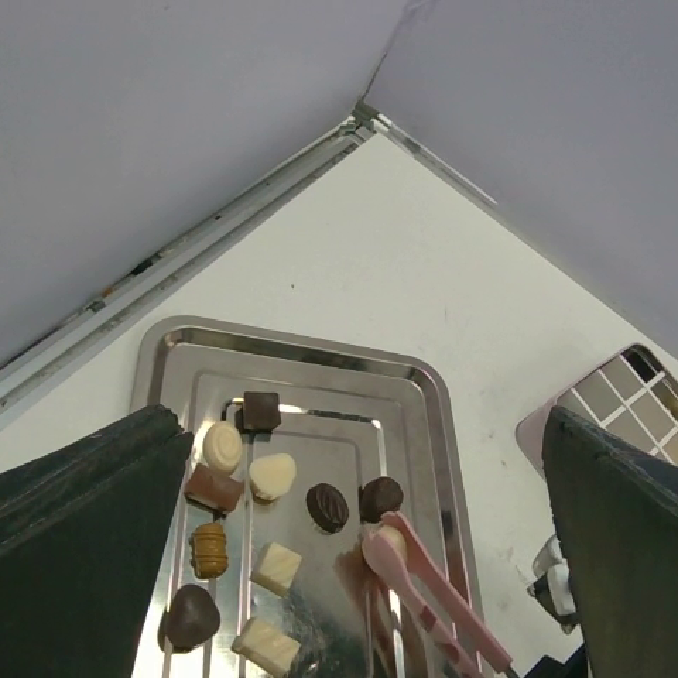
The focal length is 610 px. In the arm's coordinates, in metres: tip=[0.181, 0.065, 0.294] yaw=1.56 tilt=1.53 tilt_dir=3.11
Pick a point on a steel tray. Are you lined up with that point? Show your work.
Steel tray: pixel (206, 336)
Where the gripper would land, going straight down: (175, 636)
Offset right in the picture ≈ -0.018 m (measured parallel to the ground, though from here the point appears right of the landing spot)
Offset up in the picture ≈ 0.219 m
Picture right, in the arm's axes = (cos(yaw), sin(yaw)) = (cos(1.56), sin(1.56)) = (0.011, 1.000)
Picture up, in the arm's axes = (-sin(yaw), cos(yaw)) = (-1.000, 0.011)
Move = offset right · picture right + offset up · picture up = -0.018 · (0.011, 1.000) + 0.219 · (-1.000, 0.011) = (-0.219, -0.016) m
New position = tip + move = (0.181, 0.065) + (-0.219, -0.016) = (-0.038, 0.049) m
Distance to move = √((-0.219)² + (-0.016)²) = 0.220 m
Lined up (within 0.02 m)? 0.220 ≥ 0.02, so no
